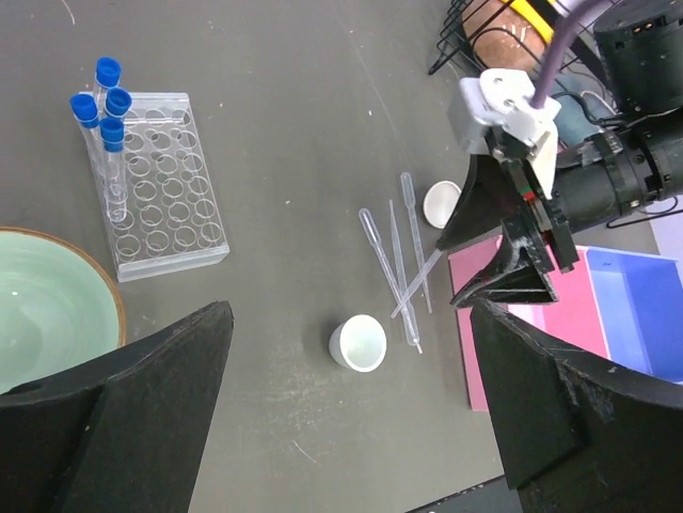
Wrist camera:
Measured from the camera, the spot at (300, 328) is 36.0 centimeters away.
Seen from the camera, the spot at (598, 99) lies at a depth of 63.1 centimeters.
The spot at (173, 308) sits 31.4 centimeters from the camera.
